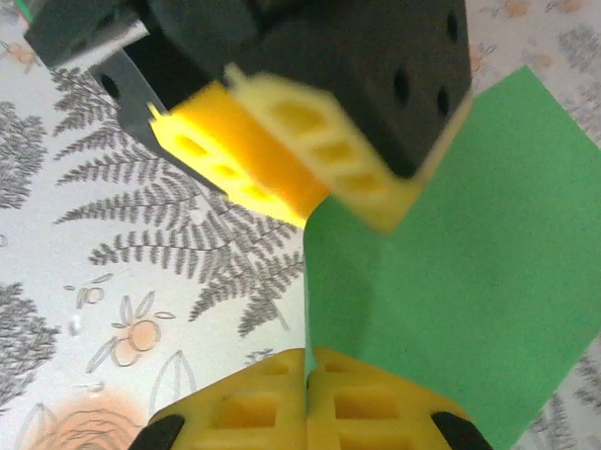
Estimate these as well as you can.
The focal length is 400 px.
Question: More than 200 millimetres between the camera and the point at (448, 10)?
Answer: no

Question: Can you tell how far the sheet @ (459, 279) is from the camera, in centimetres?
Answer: 14.8

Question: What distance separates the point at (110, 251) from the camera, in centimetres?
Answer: 15.2

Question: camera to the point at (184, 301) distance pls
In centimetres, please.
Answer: 14.6

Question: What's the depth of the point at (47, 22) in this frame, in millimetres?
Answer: 77

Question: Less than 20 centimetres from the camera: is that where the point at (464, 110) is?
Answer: yes

